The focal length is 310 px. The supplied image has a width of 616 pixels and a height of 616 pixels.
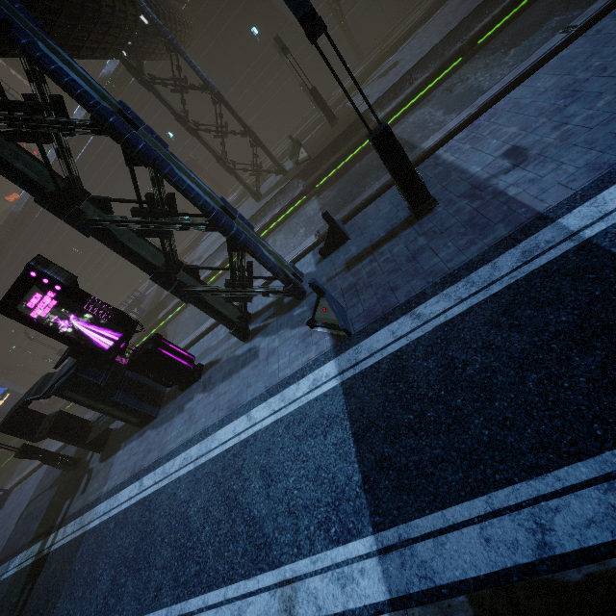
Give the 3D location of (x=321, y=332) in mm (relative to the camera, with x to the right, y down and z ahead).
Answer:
(373, 657, 8242)

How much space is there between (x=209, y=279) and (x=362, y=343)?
16718 millimetres

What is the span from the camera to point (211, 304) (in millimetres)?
10031

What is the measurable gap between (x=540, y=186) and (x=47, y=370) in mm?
62537

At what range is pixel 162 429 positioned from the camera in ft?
36.6

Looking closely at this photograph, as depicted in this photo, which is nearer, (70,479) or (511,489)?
(511,489)

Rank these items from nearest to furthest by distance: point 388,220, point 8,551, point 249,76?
point 388,220, point 8,551, point 249,76

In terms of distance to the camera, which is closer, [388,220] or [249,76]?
[388,220]

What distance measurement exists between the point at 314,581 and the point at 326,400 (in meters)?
2.97

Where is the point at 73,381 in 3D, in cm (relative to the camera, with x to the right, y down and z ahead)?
(-787, 247, 1034)

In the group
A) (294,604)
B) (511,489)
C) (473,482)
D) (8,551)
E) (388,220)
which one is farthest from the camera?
(8,551)

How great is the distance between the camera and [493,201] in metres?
6.89

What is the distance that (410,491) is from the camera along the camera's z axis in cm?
460

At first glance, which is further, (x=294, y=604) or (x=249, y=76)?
(x=249, y=76)

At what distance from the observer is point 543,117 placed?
24.2 feet

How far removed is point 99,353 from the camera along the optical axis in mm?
10438

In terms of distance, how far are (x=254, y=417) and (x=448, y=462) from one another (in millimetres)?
4984

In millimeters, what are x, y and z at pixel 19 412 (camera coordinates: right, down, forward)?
(-10814, 3918, 11555)

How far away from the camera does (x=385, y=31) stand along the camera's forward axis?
2673cm

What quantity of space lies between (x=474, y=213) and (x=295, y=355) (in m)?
5.61

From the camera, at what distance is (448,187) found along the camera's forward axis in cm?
828

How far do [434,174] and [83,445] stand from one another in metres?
17.2

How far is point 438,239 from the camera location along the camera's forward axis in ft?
24.1
